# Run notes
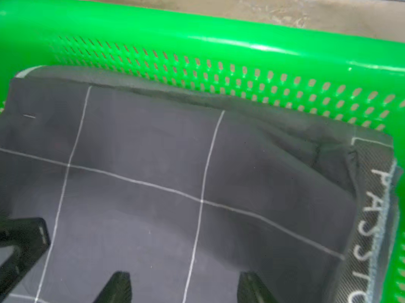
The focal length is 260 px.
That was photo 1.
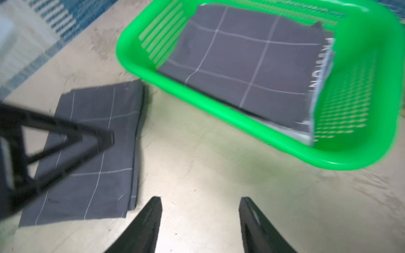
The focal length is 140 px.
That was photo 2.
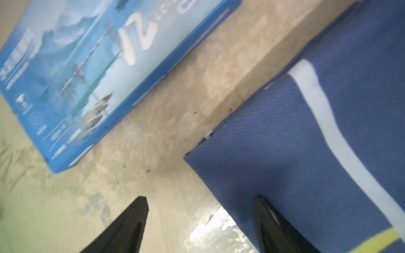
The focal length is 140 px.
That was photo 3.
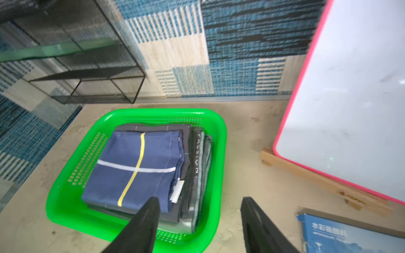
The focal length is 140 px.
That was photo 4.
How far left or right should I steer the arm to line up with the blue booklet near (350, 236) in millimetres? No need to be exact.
Right by 246 millimeters
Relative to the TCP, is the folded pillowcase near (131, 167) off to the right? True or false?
False
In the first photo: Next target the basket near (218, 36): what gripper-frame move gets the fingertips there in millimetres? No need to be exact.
Right by 18 millimeters, then up by 74 millimeters, then forward by 89 millimeters
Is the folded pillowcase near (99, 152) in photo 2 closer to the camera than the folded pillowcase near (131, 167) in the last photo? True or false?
True
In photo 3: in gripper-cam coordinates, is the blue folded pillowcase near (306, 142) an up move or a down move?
Up
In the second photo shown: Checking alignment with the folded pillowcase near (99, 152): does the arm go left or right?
Left
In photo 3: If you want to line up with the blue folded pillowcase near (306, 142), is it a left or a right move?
Right
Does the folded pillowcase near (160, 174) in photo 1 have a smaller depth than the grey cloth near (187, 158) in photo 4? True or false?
True
